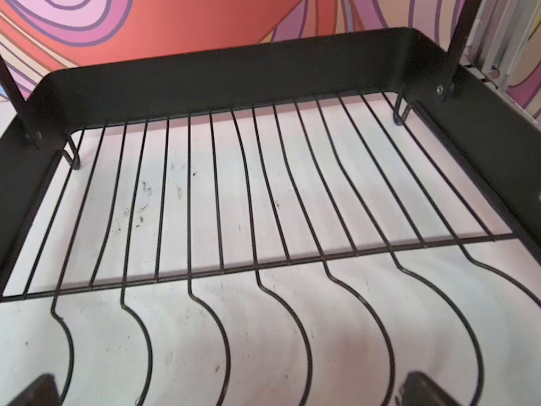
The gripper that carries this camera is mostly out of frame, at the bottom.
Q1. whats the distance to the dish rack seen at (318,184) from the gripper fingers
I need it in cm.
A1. about 16cm

